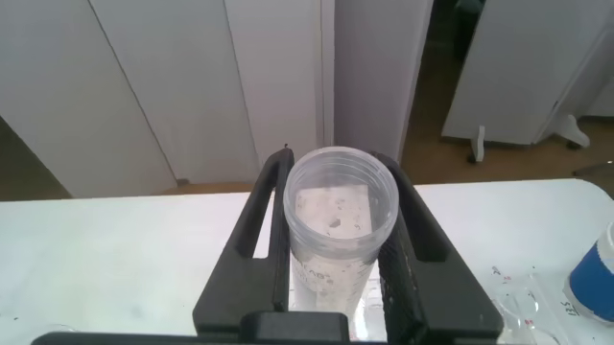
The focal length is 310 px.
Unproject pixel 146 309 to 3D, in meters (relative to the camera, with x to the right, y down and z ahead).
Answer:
(-0.169, 0.143, 0.331)

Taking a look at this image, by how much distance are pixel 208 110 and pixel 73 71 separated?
1.454 feet

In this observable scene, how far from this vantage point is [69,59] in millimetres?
995

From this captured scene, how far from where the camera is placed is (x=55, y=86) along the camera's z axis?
1.03m

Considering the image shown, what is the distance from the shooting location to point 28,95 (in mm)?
1019

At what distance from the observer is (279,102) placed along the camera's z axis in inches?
38.57

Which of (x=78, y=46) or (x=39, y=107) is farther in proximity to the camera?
(x=39, y=107)

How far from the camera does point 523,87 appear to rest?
4.079 ft

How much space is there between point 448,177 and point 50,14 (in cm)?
153.4

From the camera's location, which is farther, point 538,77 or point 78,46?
point 538,77

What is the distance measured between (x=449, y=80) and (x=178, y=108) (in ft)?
5.16

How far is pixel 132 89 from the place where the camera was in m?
1.11

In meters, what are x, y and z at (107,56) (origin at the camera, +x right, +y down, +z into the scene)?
(-0.650, -0.397, 1.020)

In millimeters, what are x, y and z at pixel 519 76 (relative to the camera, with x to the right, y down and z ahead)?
(850, -395, 1218)

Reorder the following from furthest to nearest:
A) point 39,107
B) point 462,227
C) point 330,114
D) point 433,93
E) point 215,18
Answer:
point 433,93 → point 39,107 → point 215,18 → point 330,114 → point 462,227

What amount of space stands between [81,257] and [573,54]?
1.54 metres

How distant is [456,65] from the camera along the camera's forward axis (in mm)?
2008

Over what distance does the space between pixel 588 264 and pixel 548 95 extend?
123.9cm

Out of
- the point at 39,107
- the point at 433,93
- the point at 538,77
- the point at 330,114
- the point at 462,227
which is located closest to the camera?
the point at 462,227

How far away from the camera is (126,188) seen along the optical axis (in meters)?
1.38

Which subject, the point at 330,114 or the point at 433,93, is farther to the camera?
the point at 433,93

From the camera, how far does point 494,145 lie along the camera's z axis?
4.891 feet

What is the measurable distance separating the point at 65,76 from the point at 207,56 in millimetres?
477
